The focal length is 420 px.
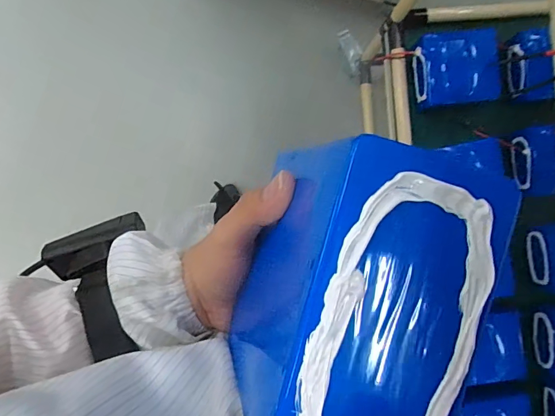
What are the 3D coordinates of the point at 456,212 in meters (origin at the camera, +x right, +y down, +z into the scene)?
(0.067, 0.002, 0.156)

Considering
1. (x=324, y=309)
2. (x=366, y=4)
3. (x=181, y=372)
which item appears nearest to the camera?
(x=324, y=309)

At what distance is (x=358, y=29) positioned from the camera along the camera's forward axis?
115.4 cm

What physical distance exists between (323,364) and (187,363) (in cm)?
12.5

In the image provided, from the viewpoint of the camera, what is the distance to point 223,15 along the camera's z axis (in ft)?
4.380

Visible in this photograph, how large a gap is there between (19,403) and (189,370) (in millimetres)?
88

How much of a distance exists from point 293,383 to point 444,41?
83.0 cm

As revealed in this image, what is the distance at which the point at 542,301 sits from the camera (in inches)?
33.68

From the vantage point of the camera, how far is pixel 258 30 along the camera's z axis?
130.8cm

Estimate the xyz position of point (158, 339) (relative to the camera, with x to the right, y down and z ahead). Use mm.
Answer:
(-77, 85, 267)

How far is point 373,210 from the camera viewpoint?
148 mm

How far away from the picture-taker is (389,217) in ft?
0.494

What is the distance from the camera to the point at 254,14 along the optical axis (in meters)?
1.289

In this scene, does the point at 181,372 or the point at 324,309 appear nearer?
the point at 324,309

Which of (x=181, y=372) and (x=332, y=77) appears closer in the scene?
(x=181, y=372)

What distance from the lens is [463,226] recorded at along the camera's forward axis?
0.158 metres

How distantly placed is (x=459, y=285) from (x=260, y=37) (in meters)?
1.297

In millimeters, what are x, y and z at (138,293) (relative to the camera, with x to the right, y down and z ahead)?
(-86, 53, 259)

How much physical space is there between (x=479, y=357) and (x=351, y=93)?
0.771 metres

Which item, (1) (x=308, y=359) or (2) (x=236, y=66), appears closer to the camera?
(1) (x=308, y=359)

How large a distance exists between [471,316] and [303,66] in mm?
1231

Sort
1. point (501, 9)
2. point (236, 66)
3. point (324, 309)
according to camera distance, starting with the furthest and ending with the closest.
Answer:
point (236, 66) > point (501, 9) > point (324, 309)

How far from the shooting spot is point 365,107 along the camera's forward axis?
1133 millimetres
